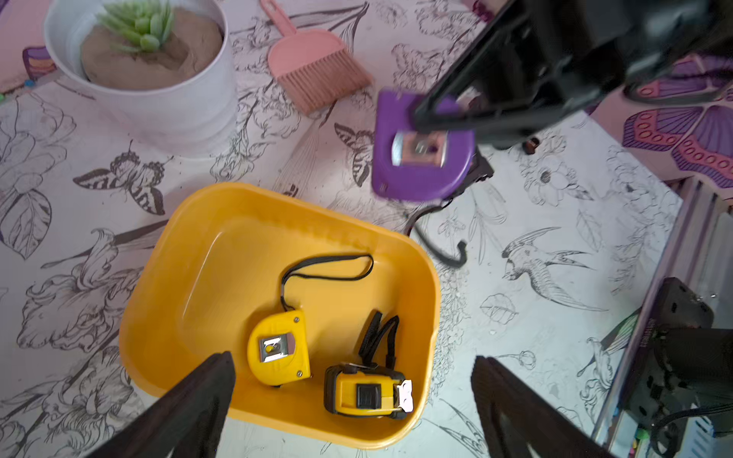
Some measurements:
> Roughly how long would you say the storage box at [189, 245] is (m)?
about 0.24 metres
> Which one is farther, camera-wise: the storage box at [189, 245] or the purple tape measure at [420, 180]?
the storage box
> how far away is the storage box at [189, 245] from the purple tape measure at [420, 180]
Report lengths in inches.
about 8 inches
